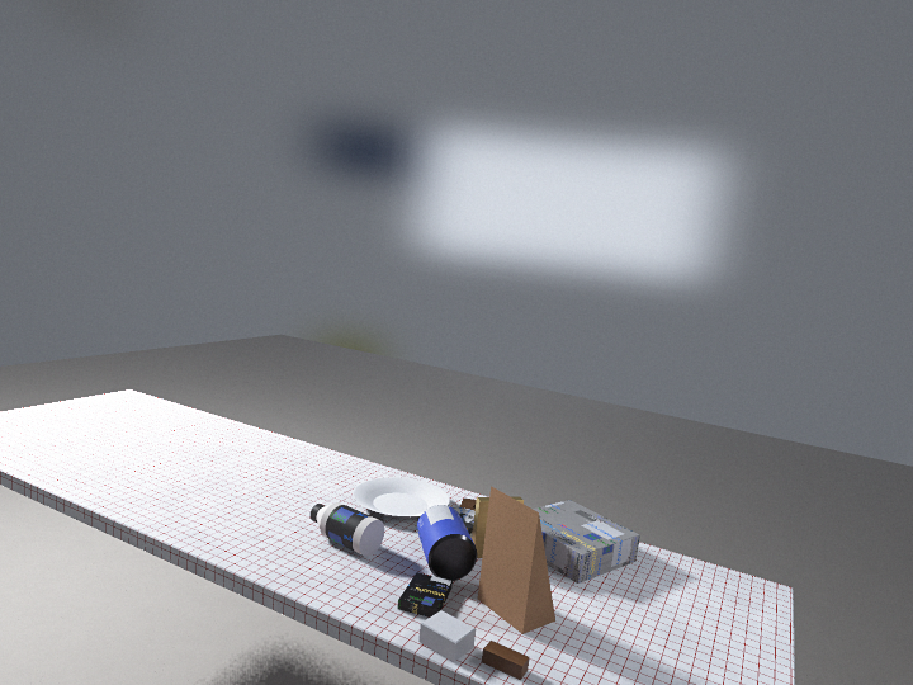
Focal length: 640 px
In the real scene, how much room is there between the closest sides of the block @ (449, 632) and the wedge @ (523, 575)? 0.075 m.
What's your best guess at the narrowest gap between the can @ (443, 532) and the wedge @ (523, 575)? 0.038 m.
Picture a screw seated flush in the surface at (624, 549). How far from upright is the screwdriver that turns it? 90°.
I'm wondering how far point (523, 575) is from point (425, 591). 0.144 m.
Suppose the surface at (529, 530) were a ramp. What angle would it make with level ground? 89°.
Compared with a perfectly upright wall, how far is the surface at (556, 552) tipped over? 0°.
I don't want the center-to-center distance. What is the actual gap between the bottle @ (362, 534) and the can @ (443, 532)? 0.052 m.
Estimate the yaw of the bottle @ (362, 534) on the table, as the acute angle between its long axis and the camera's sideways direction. 35°.
